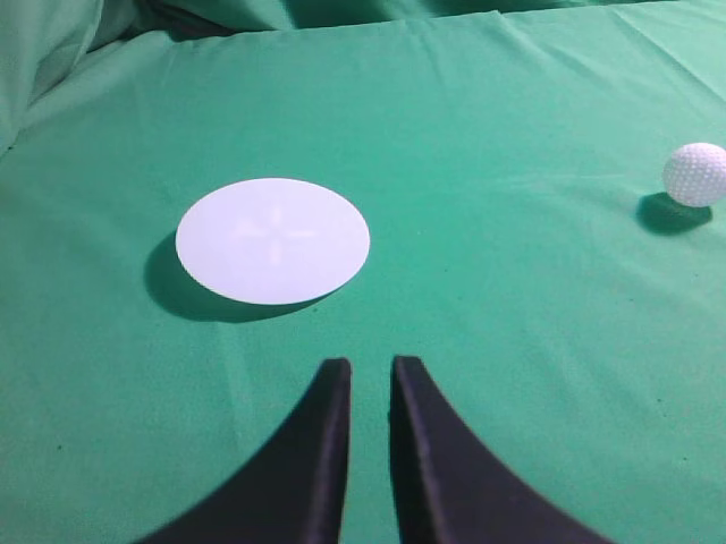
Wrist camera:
the surface at (373, 116) vs the surface at (369, 326) depth delta = 182 mm
more remote of the surface at (542, 363) and the surface at (385, 154) = the surface at (385, 154)
camera range to the surface at (327, 506) = 72 mm
foreground pick, the surface at (463, 435) vs the surface at (390, 43) = the surface at (463, 435)
line length the surface at (542, 363) to the surface at (390, 43) = 435 mm
measured distance the surface at (463, 435) to the surface at (369, 326) = 207 mm
